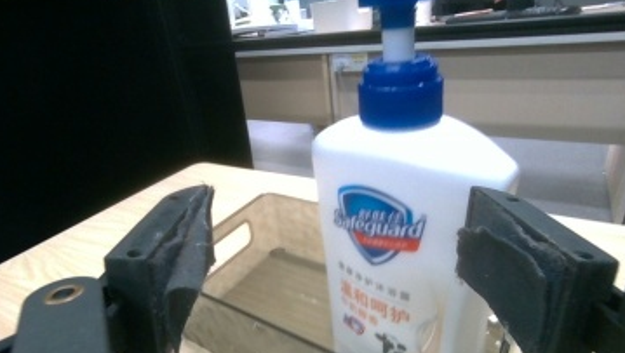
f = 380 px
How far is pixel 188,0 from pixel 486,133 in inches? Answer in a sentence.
The estimated distance from pixel 486,133 to pixel 188,0 is 49.9 in.

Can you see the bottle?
Yes.

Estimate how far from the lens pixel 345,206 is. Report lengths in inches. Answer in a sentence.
Seen from the camera, pixel 345,206 lies at a depth of 7.2 in.

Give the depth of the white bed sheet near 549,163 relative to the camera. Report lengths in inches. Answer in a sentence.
This image doesn't seem to have a white bed sheet in it.

